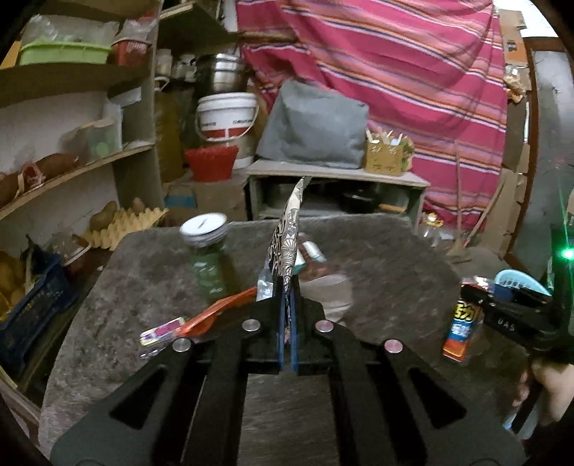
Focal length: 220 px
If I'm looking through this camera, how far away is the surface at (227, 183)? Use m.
Its depth is about 0.799 metres.
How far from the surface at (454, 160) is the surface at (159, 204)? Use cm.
Roughly 168.5 centimetres in a straight line.
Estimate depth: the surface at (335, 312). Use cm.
About 23.1 centimetres.
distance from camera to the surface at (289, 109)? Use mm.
I'd estimate 831 millimetres.
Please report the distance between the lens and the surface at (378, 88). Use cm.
It's 95.3 centimetres away.
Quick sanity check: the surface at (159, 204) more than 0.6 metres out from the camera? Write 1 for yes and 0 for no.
1
